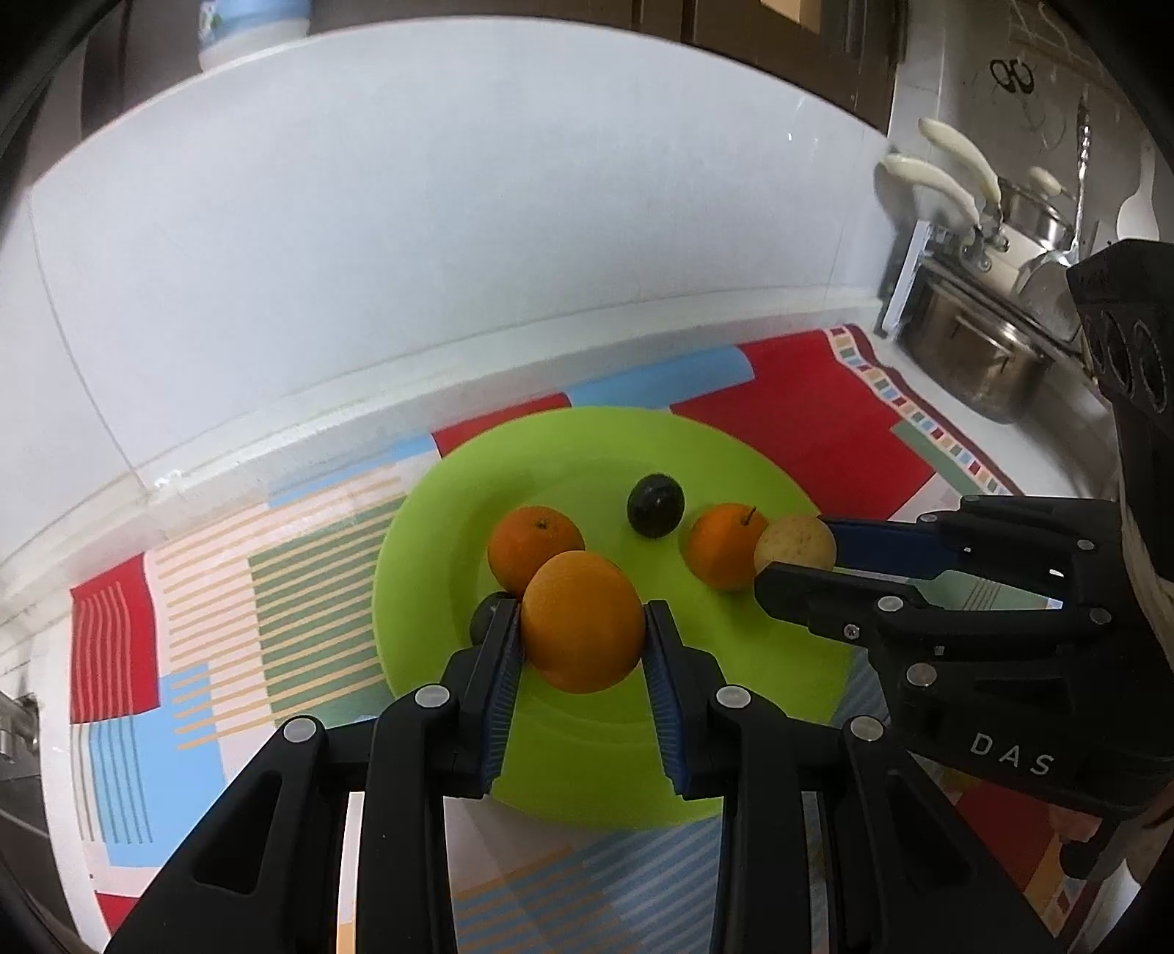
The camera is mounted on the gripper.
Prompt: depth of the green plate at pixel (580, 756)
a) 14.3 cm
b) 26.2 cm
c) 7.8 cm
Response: a

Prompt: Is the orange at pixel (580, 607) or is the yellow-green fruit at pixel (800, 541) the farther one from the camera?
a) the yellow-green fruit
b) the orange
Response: a

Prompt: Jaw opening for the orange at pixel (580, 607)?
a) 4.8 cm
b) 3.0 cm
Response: b

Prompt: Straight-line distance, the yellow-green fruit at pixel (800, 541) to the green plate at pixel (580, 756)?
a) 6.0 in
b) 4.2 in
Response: b

